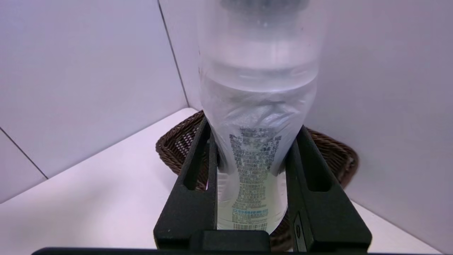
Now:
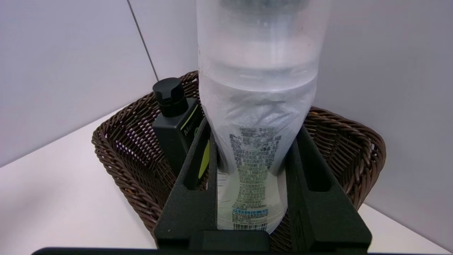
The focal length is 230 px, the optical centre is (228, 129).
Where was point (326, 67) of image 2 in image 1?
[322, 105]
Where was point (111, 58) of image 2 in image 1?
[153, 82]
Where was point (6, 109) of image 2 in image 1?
[78, 123]
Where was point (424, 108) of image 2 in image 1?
[381, 136]
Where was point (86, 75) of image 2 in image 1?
[135, 96]
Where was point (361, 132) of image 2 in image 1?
[344, 149]
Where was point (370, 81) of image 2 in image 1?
[349, 117]
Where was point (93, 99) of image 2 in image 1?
[137, 115]
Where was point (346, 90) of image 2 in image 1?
[335, 121]
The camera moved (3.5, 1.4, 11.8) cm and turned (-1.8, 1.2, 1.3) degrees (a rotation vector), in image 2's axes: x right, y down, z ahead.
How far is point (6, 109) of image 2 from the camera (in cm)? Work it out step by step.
Match in image 1: (78, 123)
Lens distortion: small
With the camera's turn undone = (78, 123) rotated by (1.8, -1.2, -1.3) degrees = (71, 119)
Disparity in x = 71 − 6 = 65 px
Pixels from centre = 71 − 228 = -157 px
Depth = (focal length × move right − pixels from centre × move ahead) / disparity = (230 × 3.5 − (-157) × 11.8) / 65 = (805 − (-1852.6)) / 65 = 2657.6 / 65 = 40.9 cm
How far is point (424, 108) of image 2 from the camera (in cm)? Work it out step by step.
Match in image 1: (381, 136)
Lens distortion: small
With the camera's turn undone = (381, 136) rotated by (1.8, -1.2, -1.3) degrees = (374, 125)
Disparity in x = 374 − 424 = -50 px
Pixels from centre = 374 − 228 = 146 px
Depth = (focal length × move right − pixels from centre × move ahead) / disparity = (230 × 3.5 − 146 × 11.8) / (-50) = (805 − 1722.8) / (-50) = -917.8 / (-50) = 18.4 cm
